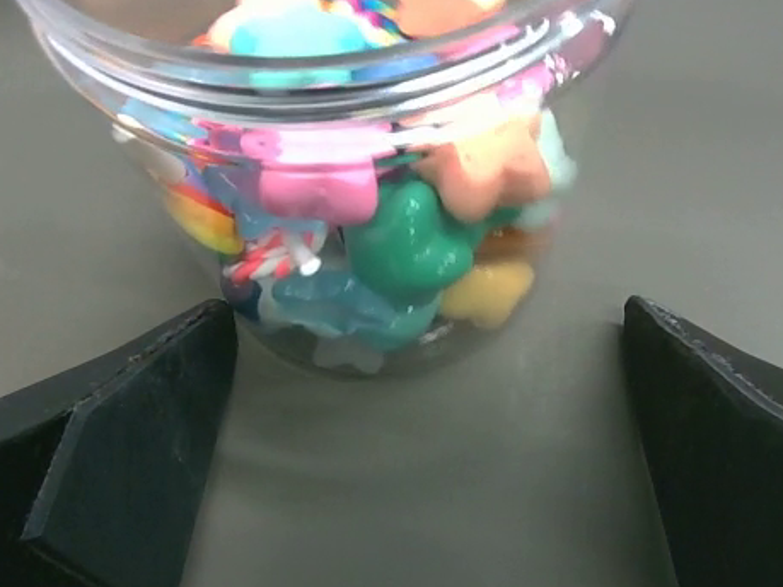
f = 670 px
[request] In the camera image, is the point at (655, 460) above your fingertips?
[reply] No.
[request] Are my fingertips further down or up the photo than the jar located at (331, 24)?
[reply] In the photo, the fingertips appear further down.
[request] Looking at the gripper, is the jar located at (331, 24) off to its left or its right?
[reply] left
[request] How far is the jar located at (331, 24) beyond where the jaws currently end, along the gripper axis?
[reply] It's 13mm.
